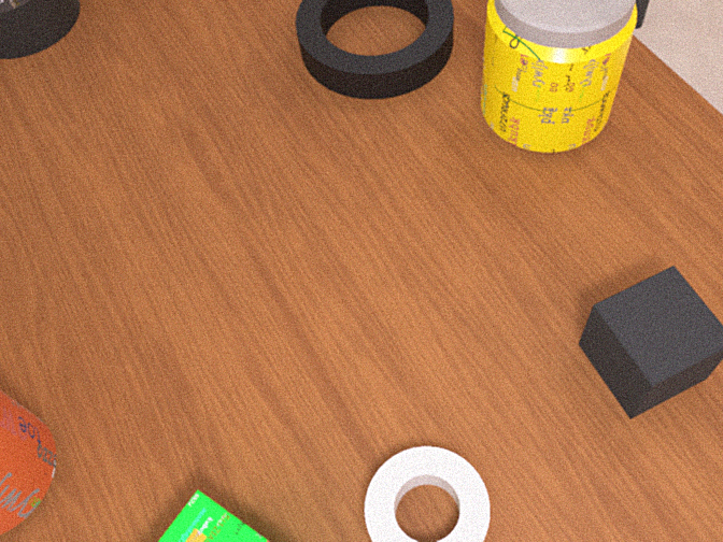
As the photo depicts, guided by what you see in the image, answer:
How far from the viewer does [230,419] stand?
0.408 m

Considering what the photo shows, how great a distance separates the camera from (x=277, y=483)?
0.389 meters

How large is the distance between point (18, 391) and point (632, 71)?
0.436m

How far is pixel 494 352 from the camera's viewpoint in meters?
0.414

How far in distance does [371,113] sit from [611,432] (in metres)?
0.258

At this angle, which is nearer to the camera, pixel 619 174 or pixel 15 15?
pixel 619 174

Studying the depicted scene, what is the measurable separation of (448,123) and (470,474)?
9.45 inches

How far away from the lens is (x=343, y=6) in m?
0.553

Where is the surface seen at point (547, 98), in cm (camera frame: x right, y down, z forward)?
(10.8, -10.0, 43.2)

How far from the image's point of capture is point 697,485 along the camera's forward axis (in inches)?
14.51

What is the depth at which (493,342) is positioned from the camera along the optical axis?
0.417 meters

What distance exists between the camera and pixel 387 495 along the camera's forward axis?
1.186ft

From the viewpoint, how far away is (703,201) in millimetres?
451

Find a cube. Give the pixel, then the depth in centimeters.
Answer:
[653,341], 35.7 centimeters

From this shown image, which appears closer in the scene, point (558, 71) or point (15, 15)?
point (558, 71)

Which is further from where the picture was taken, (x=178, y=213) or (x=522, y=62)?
(x=178, y=213)

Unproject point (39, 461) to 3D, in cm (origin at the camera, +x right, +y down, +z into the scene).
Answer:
(-16.1, 9.5, 38.2)

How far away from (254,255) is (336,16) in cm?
20.6
